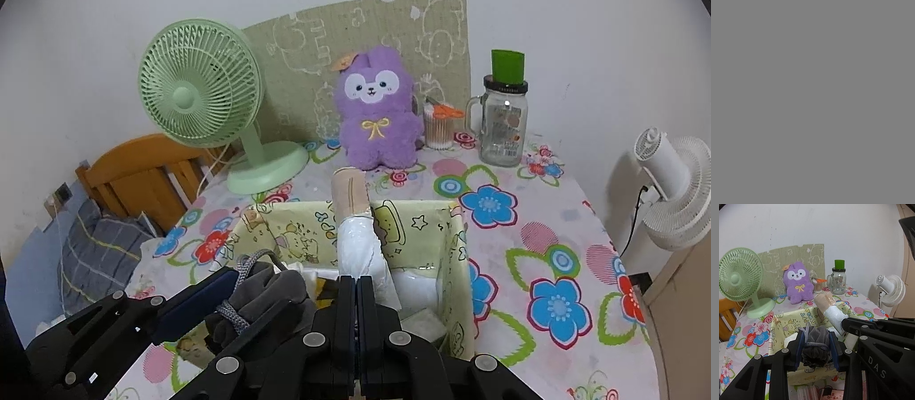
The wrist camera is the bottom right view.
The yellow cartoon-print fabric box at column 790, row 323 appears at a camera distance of 23.1 centimeters.
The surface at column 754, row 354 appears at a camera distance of 20.7 centimeters.
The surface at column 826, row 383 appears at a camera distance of 14.5 centimeters.
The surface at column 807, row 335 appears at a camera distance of 11.6 centimeters.
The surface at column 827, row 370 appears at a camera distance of 10.8 centimeters.
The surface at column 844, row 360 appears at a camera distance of 6.5 centimeters.
